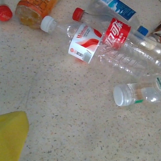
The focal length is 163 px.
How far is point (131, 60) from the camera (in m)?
0.379
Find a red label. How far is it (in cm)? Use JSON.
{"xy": [107, 42], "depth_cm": 35.3}
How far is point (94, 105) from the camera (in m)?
0.313
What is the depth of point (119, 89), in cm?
29.8
